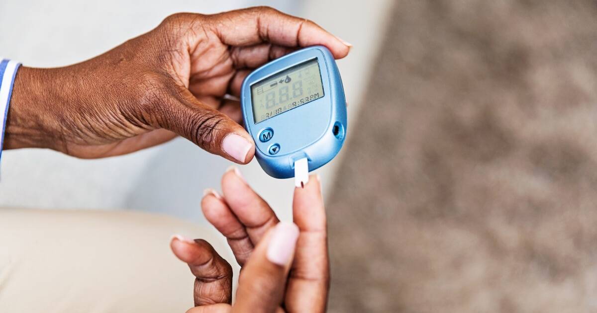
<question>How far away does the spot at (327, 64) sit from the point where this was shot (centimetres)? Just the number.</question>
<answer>42.3</answer>
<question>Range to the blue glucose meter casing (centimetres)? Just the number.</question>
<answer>41.7</answer>
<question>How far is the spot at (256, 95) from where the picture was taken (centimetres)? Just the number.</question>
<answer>44.3</answer>
